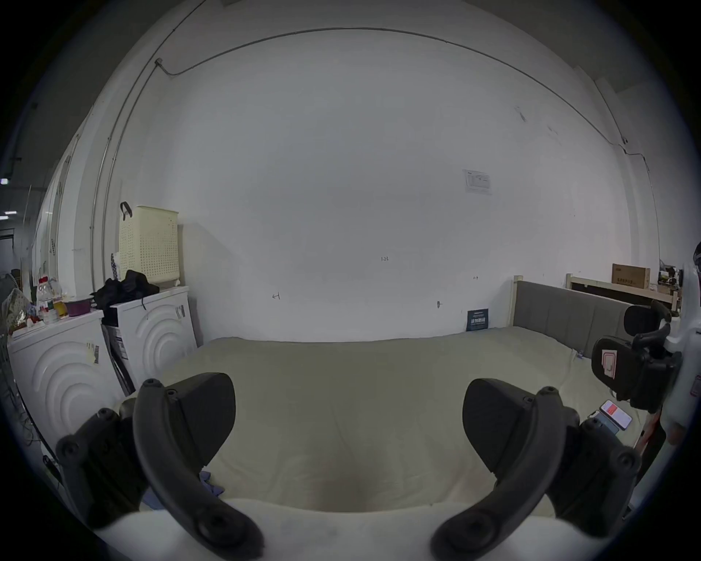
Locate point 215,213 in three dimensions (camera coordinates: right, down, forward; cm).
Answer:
(-86.9, -43.8, 109.8)

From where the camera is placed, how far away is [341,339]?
120.4cm

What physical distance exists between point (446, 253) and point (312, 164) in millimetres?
954

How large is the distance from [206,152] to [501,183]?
81.99 inches

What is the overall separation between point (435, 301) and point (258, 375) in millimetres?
1032

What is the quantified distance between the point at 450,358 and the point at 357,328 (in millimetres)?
555

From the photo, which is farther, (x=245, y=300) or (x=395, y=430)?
(x=245, y=300)

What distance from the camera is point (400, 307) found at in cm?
118.9

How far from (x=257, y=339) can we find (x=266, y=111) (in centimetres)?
152.5

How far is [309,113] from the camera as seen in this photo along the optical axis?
102.8 centimetres

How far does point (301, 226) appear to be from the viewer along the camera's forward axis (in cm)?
112.2

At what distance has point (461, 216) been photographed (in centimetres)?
113.1

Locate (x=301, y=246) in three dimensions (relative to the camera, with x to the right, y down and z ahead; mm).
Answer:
(-282, -196, 1137)

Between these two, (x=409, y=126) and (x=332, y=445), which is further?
(x=409, y=126)

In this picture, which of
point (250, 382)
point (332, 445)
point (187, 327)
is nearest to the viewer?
point (332, 445)

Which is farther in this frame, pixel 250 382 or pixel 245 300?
pixel 245 300

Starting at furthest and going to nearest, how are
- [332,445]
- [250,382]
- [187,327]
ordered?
[187,327] > [250,382] > [332,445]

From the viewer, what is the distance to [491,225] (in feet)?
3.74

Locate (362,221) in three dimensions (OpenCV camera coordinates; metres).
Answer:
(0.063, -0.335, 1.126)

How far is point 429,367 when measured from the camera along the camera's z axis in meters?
0.80

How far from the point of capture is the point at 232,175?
1.07 m

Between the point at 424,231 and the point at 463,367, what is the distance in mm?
767

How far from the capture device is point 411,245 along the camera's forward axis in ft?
3.77
